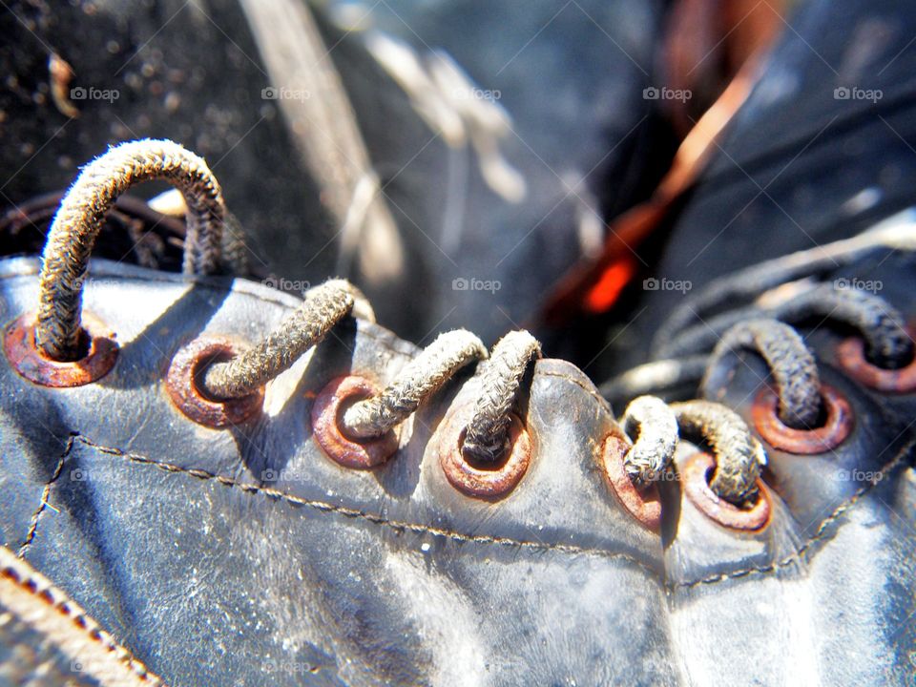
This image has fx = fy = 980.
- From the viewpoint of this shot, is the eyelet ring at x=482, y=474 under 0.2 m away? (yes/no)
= Yes.
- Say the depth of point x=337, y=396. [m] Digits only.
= 0.113
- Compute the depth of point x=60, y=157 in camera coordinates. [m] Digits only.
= 0.151
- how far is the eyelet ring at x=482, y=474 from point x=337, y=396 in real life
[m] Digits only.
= 0.019
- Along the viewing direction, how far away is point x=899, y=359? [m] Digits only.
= 0.133
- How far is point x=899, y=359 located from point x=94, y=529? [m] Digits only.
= 0.105
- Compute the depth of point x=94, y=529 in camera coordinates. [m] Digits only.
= 0.107
